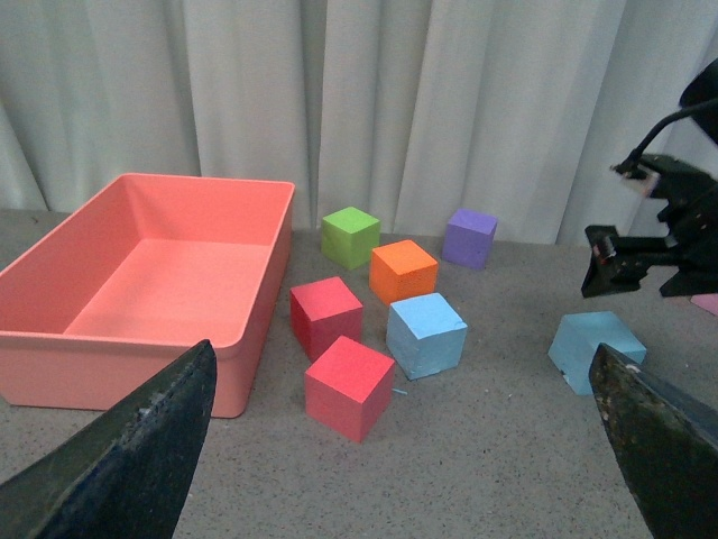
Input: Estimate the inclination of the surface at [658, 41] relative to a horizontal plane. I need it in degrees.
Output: 89
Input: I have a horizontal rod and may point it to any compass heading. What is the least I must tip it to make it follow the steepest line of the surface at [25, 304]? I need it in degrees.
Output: 88
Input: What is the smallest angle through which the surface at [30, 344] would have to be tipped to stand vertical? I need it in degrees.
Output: 4
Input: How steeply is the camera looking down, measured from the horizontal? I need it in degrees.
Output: 33
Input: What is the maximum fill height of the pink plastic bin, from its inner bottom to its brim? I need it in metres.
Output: 0.099
